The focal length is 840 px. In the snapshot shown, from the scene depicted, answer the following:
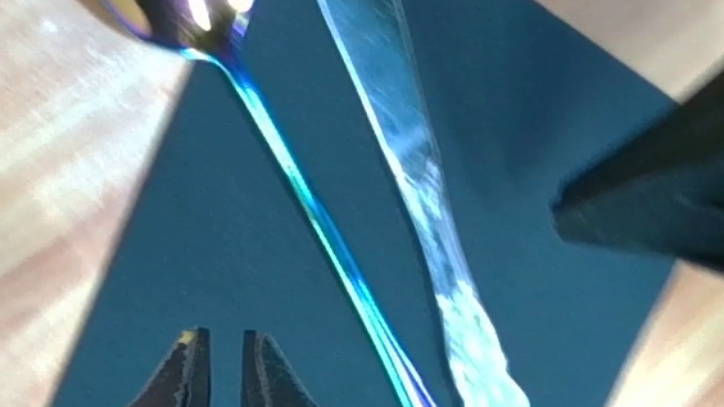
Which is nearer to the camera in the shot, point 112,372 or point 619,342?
point 112,372

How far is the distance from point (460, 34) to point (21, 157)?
120mm

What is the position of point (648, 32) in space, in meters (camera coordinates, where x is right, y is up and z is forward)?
(0.085, 0.052, 0.273)

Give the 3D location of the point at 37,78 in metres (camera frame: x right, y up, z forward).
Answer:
(-0.069, 0.027, 0.169)

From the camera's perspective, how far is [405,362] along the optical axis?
0.818ft

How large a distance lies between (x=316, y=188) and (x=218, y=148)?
0.030 meters

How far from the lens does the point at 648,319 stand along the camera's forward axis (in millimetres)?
313

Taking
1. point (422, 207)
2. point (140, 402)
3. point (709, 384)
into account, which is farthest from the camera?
point (709, 384)

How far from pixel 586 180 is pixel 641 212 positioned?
1.7 centimetres

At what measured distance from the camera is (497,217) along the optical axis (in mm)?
256

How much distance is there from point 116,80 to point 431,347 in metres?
0.128

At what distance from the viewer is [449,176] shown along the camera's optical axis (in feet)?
0.791

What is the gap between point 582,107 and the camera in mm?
264

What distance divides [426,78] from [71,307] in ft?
0.359

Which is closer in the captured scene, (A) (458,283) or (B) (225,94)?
(B) (225,94)

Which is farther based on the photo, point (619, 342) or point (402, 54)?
point (619, 342)

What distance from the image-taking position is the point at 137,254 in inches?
7.57

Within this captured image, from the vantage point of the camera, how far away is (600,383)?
30.6 cm

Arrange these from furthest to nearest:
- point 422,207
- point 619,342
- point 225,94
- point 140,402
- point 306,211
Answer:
1. point 619,342
2. point 422,207
3. point 306,211
4. point 225,94
5. point 140,402

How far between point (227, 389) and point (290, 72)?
8.4cm

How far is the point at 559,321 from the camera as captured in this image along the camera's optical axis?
0.284 m

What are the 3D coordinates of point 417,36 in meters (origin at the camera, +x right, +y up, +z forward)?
(0.013, 0.043, 0.222)

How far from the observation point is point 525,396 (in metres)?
0.285
